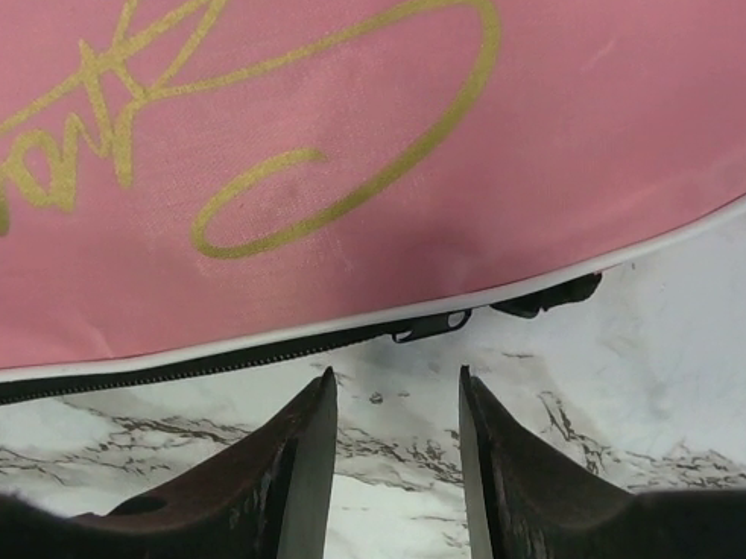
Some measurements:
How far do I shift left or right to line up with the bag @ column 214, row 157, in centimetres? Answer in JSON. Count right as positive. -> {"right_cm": -3.0}
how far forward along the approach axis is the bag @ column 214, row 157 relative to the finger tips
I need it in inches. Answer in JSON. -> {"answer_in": 0.3}
